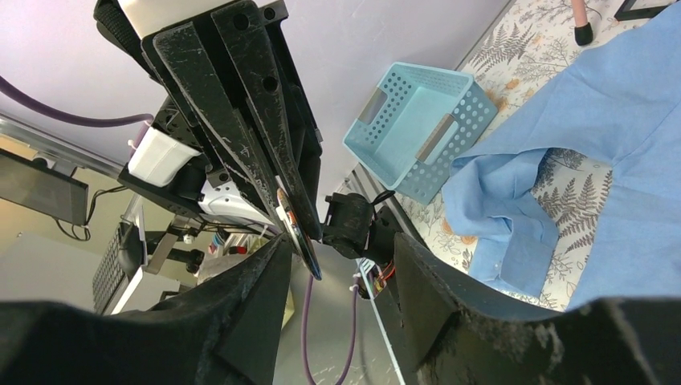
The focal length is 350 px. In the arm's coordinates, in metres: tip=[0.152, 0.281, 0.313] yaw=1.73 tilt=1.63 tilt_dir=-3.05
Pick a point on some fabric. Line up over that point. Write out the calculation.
Fabric: pixel (604, 112)
Going straight down, the gripper lands at: (639, 380)
Gap right in the image ≈ 0.109 m (measured parallel to the ground, though from here the point appears left of the landing spot)
Gap up in the image ≈ 0.251 m
Image right, in the arm's axes = (cos(yaw), sin(yaw)) = (cos(1.73), sin(1.73)) = (-0.159, 0.987)
Image up, in the arm's axes = (-sin(yaw), cos(yaw)) = (-0.987, -0.159)
Move = gap right · image right + gap up · image up = 0.109 · (-0.159, 0.987) + 0.251 · (-0.987, -0.159) = (-0.265, 0.068) m
Target = tip + move = (0.152, 0.281) + (-0.265, 0.068) = (-0.113, 0.349) m
Distance to move = √((-0.265)² + 0.068²) = 0.274 m
Lined up before the move (within 0.02 m)? 0.274 ≥ 0.02, so no
